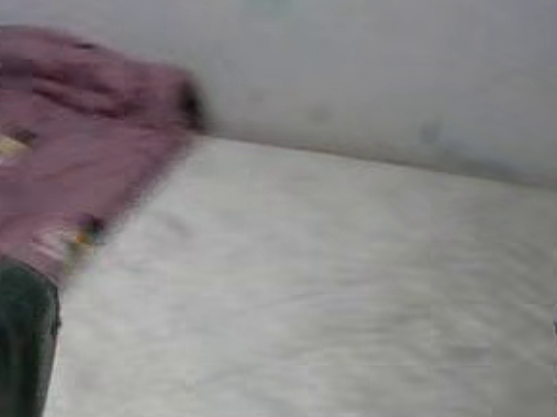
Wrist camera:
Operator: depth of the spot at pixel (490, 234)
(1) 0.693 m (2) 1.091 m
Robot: (2) 1.091 m
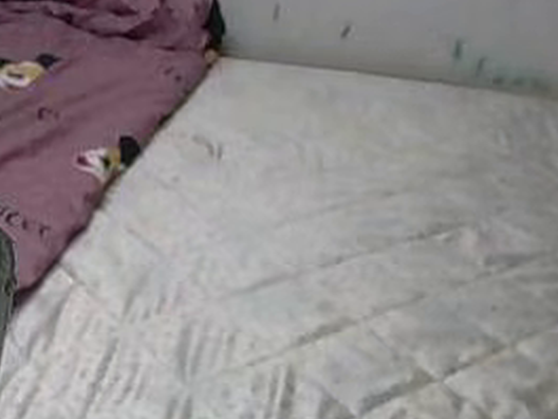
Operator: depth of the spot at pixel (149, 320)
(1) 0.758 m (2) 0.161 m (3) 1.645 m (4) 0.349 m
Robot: (1) 0.758 m
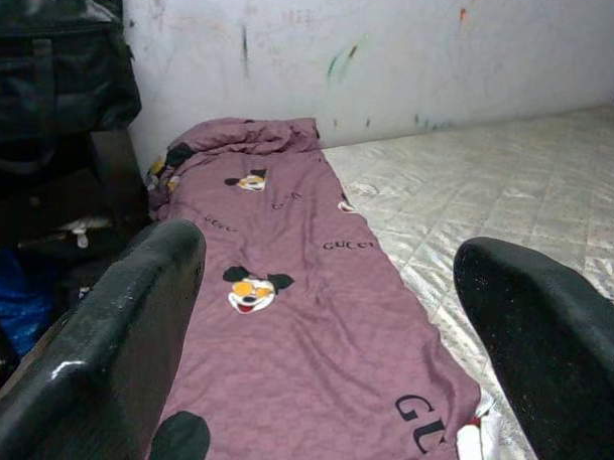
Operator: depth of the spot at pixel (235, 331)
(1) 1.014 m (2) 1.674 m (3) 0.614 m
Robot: (3) 0.614 m
